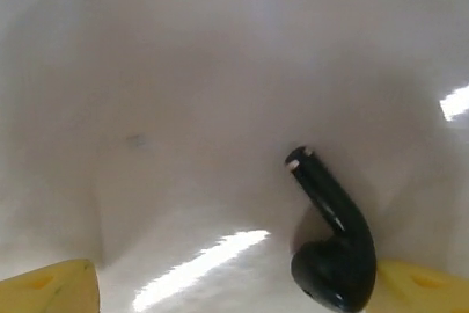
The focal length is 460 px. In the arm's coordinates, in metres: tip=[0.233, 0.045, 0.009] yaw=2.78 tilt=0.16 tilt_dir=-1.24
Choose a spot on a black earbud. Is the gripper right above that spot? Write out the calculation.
Black earbud: pixel (334, 241)
Spot straight below the gripper: (234, 270)
Offset right in the image ≈ 0.020 m
Offset up in the image ≈ 0.012 m
Image right, in the arm's axes = (cos(yaw), sin(yaw)) = (cos(2.78), sin(2.78)) = (-0.935, 0.354)
Image up, in the arm's axes = (-sin(yaw), cos(yaw)) = (-0.354, -0.935)
Move = offset right × image right + offset up × image up = 0.020 × (-0.935, 0.354) + 0.012 × (-0.354, -0.935) = (-0.023, -0.004) m
Goal = tip + move = (0.233, 0.045) + (-0.023, -0.004) = (0.210, 0.041) m
Distance to move = √((-0.023)² + (-0.004)²) = 0.023 m
Lined up (within 0.02 m)? 0.023 ≥ 0.02, so no
